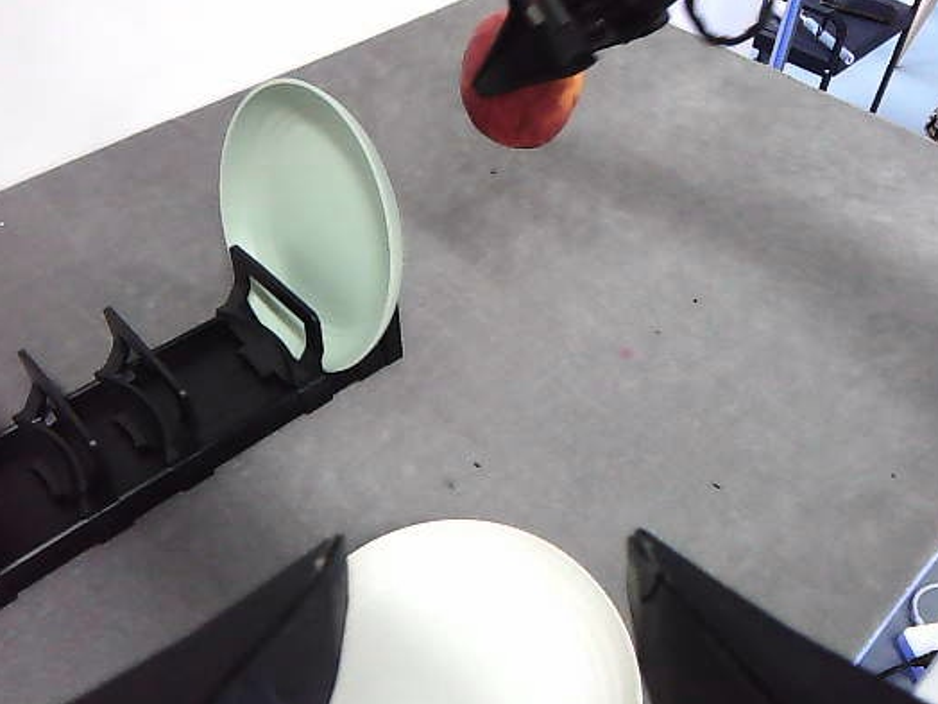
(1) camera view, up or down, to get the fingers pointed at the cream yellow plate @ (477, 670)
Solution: down
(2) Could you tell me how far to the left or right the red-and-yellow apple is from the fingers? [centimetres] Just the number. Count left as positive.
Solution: -2.1
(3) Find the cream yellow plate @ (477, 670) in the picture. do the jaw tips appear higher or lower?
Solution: higher
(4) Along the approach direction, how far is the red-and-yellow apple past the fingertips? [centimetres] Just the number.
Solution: 43.5
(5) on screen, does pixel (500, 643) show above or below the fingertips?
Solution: below
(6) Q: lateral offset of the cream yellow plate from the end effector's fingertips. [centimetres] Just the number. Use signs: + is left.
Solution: +0.7
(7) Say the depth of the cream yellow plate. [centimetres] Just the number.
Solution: 47.0
